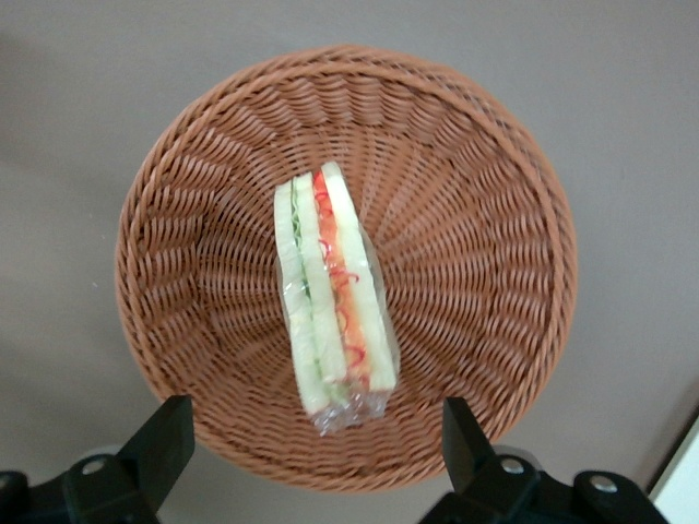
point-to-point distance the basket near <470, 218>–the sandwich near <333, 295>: 0.129 m
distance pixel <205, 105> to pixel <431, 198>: 0.154 m
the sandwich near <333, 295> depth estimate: 0.220 m
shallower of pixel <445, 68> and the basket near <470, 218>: pixel <445, 68>
